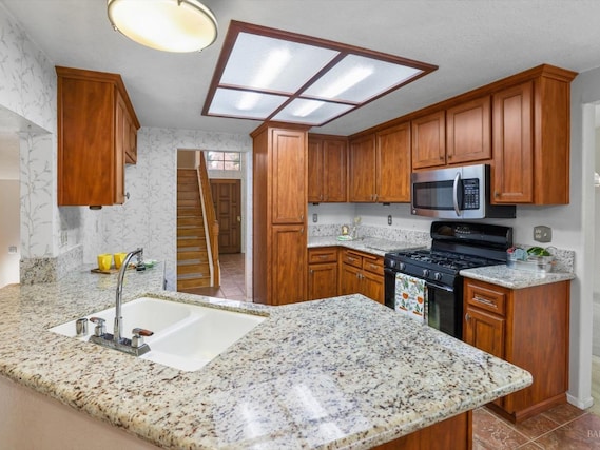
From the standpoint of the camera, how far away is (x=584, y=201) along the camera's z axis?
90.1 inches

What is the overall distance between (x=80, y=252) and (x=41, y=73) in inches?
54.2

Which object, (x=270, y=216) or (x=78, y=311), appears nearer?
(x=78, y=311)

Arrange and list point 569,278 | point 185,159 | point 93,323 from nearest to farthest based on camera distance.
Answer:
point 93,323
point 569,278
point 185,159

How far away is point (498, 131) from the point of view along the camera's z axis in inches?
98.0

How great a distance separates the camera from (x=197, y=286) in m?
5.01

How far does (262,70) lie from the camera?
6.94 feet

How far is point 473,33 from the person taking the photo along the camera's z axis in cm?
176

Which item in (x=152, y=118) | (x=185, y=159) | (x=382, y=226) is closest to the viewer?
(x=152, y=118)

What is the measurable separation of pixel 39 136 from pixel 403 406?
2479 mm

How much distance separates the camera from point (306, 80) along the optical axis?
230 centimetres

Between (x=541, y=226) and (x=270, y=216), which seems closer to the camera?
(x=541, y=226)

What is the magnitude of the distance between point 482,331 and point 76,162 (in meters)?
3.05

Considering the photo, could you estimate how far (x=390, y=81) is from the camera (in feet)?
8.01

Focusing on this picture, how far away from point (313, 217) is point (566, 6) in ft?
10.7

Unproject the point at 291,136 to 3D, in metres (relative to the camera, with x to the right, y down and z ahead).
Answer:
(-0.10, -1.02, 3.64)

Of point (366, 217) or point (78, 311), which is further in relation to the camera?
point (366, 217)

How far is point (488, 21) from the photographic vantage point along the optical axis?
1.65 m

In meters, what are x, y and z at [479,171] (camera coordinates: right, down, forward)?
(1.43, -0.43, 2.59)

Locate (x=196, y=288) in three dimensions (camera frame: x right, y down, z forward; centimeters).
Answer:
(-166, 101, 497)

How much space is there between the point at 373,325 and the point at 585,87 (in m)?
2.38

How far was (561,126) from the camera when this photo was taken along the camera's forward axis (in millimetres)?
2319

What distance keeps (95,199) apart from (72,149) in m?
0.37
